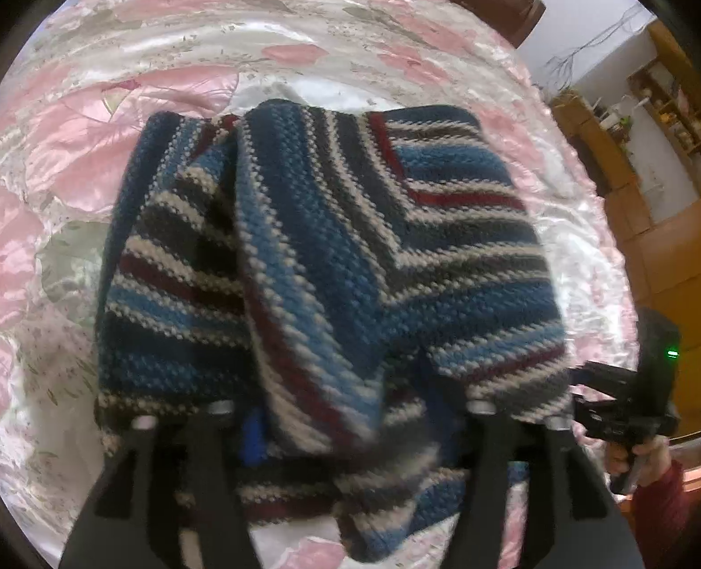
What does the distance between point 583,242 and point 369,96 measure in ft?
1.546

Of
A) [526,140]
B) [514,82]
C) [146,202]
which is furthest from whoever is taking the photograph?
[514,82]

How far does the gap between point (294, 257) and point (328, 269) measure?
1.4 cm

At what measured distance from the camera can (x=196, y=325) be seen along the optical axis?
114mm

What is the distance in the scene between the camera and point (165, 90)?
0.135 m

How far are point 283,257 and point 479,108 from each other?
20.06 inches

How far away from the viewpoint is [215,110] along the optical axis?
0.534 ft

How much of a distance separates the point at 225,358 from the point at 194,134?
145 mm

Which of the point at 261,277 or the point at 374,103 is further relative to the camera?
the point at 374,103

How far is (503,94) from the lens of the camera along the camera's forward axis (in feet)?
1.647

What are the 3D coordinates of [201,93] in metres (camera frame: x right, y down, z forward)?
(-0.117, -0.151, 0.154)

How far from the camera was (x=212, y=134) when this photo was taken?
0.148m

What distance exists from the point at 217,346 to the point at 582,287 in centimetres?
50.1

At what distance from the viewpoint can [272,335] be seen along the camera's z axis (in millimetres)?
96

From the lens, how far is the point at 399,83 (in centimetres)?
30.6

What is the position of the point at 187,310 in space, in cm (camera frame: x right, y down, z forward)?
(-7.6, 1.2, 11.2)

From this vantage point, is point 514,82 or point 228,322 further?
point 514,82

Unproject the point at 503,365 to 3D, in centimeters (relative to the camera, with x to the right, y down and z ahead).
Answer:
(7.2, 3.8, 11.0)

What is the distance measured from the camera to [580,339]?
0.983 ft

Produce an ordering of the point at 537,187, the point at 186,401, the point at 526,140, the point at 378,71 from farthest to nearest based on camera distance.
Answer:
the point at 526,140, the point at 537,187, the point at 378,71, the point at 186,401

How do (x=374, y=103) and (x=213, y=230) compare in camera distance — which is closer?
(x=213, y=230)

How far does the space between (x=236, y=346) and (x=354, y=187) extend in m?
0.098

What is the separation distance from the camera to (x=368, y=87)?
0.875ft
